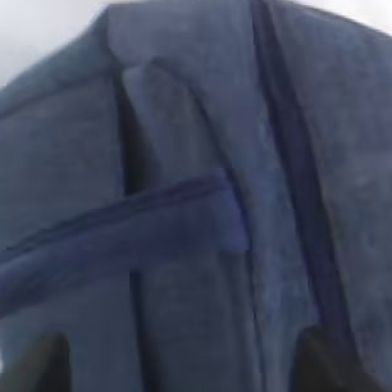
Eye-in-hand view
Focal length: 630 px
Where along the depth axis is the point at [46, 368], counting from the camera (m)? Around 0.098 m.
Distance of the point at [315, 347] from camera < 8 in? yes
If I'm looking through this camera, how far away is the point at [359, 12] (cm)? Depth: 41.2 cm.
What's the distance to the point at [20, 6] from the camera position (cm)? Roughly 31.9 cm from the viewpoint.
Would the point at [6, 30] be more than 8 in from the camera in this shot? yes
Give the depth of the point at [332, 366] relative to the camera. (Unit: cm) Looks like 10.0 cm.
